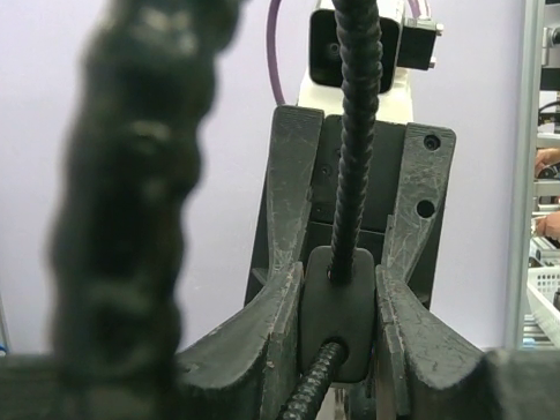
<question>Find the depth of the surface at 493,105. I need it in centimetres.</question>
<answer>79.6cm</answer>
<question>Which sits closer to the camera, the surface at 283,353 or the surface at 539,316, in this frame?</question>
<answer>The surface at 283,353</answer>
<question>Find the depth of the surface at 482,30. I need it in centimetres.</question>
<answer>77.2cm</answer>
